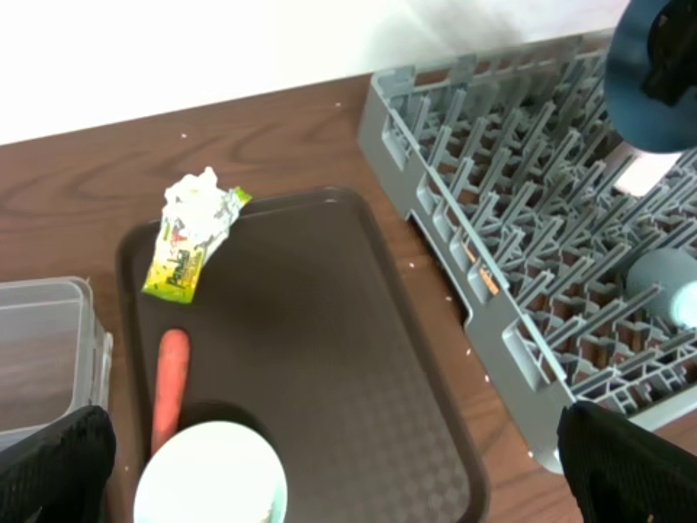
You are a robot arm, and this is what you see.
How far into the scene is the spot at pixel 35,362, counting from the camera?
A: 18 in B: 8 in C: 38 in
A: 18 in
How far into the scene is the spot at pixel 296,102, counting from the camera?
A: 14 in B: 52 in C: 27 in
C: 27 in
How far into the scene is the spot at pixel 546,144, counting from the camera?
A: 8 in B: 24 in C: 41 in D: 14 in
B: 24 in
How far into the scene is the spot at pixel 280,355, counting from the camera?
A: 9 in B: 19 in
B: 19 in
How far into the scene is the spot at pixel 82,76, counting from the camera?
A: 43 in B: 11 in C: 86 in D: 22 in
D: 22 in
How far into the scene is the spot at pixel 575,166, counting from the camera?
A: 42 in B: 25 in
B: 25 in
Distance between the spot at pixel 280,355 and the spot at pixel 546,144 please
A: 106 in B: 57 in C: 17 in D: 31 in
C: 17 in
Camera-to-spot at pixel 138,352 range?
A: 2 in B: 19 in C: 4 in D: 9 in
B: 19 in
